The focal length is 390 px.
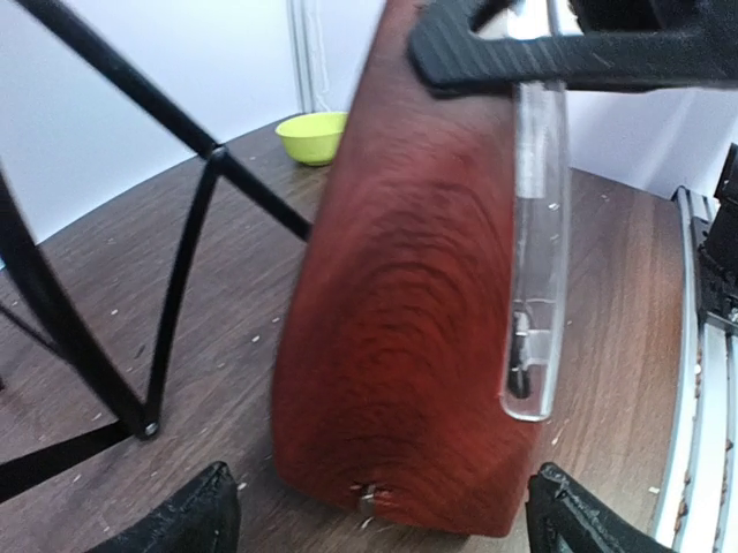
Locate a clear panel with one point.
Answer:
(540,254)

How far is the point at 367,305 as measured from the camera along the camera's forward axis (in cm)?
10.7

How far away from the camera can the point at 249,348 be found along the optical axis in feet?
0.842

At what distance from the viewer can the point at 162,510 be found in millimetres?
65

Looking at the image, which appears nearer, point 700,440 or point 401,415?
point 401,415

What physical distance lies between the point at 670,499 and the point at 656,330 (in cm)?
13.9

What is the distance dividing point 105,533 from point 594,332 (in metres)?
0.341

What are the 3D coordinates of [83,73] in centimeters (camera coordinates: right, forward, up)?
(-43.1, 39.4, 31.5)

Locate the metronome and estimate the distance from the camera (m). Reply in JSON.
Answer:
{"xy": [404, 288], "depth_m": 0.102}

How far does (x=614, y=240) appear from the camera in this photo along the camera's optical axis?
0.340 m

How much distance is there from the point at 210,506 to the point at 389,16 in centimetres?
13.0

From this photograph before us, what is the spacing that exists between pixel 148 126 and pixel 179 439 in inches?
21.33

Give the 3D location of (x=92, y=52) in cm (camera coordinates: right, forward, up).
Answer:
(-11.4, 10.6, 9.4)

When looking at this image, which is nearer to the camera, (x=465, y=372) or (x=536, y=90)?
(x=536, y=90)

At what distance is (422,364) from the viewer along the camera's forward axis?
4.27 inches

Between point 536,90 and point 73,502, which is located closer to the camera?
point 536,90

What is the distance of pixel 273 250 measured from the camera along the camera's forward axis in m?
0.345

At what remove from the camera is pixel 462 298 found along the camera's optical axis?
9.9 cm

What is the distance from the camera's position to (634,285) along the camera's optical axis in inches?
11.34
